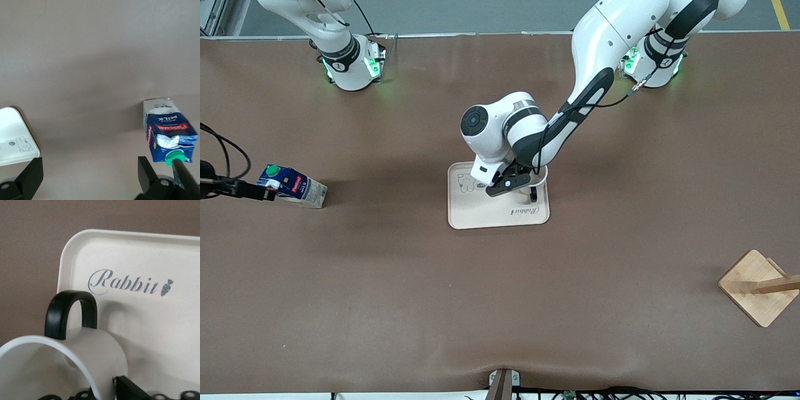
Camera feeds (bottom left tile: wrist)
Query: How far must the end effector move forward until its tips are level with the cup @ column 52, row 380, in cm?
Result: 2.0cm.
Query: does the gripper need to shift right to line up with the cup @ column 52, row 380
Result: Nope.
